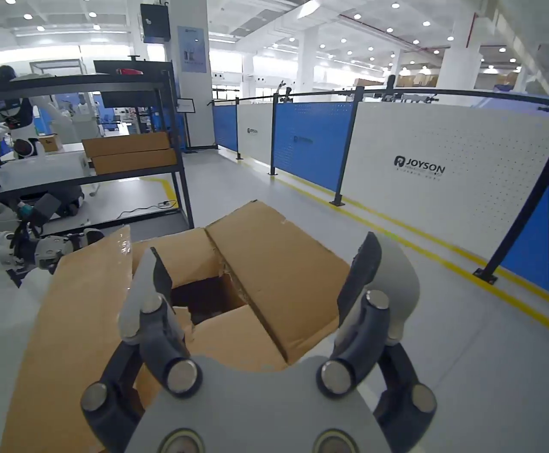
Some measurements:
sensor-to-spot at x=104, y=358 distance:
17.8 centimeters.
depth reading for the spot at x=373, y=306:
7.0 centimeters.
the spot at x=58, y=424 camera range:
13.6 centimeters.
